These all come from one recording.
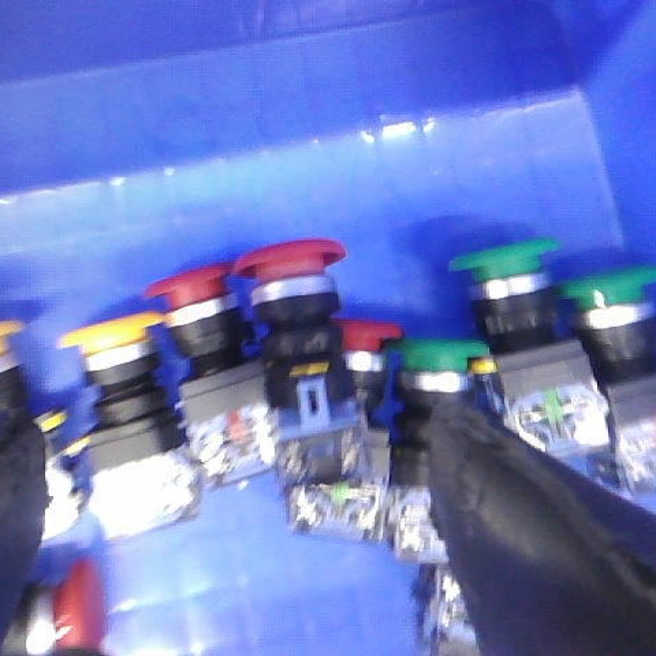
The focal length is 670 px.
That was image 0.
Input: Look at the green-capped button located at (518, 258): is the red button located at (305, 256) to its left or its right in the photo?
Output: Left.
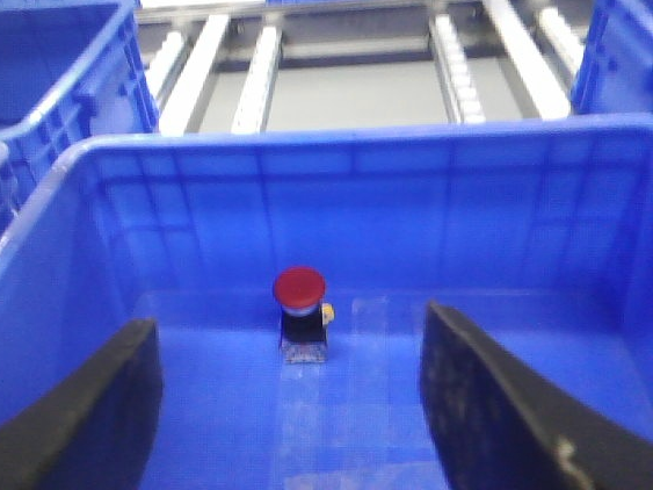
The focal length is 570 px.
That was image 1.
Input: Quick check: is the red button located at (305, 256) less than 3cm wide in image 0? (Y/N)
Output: Y.
